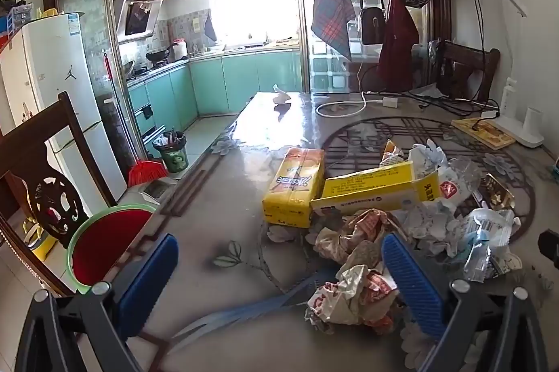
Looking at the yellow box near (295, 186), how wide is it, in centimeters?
About 5.9 cm across.
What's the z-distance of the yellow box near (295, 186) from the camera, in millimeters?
About 305 mm.
